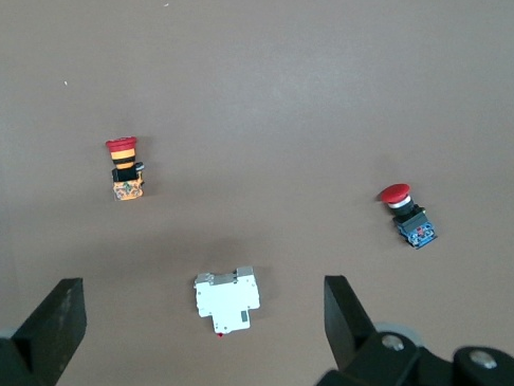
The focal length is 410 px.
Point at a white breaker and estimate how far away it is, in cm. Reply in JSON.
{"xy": [226, 297], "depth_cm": 50.6}
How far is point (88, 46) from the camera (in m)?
0.534
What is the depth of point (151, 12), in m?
0.534
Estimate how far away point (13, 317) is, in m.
0.540
